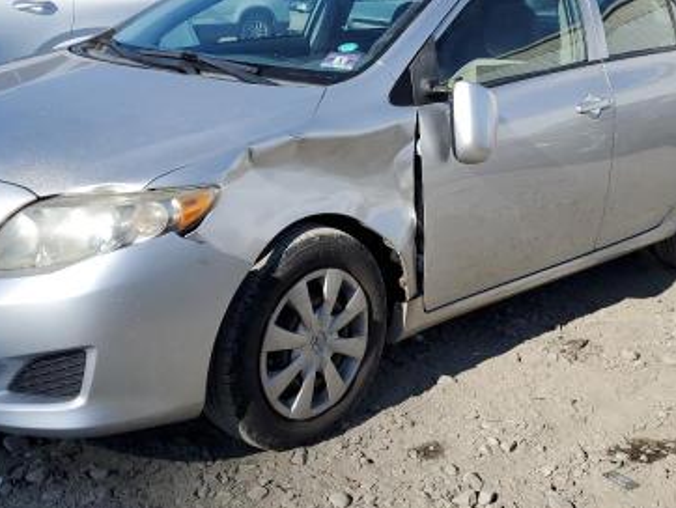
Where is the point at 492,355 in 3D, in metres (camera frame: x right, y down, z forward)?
(0.61, 0.40, 3.88)

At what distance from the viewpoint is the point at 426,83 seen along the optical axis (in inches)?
129

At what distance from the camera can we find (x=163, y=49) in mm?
3720

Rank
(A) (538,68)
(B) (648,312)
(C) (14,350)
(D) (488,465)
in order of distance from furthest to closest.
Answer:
(B) (648,312) → (A) (538,68) → (D) (488,465) → (C) (14,350)

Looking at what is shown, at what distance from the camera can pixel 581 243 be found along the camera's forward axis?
405cm

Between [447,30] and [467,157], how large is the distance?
496 mm

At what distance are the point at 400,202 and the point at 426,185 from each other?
129 millimetres

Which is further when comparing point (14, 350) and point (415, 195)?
point (415, 195)

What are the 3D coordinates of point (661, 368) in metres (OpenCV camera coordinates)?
(1.27, 0.45, 3.86)

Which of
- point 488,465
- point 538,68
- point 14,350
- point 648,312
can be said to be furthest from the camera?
point 648,312

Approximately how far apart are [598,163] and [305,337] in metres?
1.61

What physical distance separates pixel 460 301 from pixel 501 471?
0.69m

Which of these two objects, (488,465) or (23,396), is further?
(488,465)

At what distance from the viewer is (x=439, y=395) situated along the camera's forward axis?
353cm

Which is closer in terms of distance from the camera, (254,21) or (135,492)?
(135,492)

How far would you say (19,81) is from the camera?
3398 millimetres

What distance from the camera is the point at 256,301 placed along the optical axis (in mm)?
2776

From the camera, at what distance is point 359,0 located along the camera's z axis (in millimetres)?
3581

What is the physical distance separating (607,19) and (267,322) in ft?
7.21

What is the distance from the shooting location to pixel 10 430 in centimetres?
261

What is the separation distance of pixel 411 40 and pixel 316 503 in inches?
60.8

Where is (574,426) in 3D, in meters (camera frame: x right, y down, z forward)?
(0.80, 0.59, 3.36)

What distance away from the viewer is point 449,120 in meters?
3.29
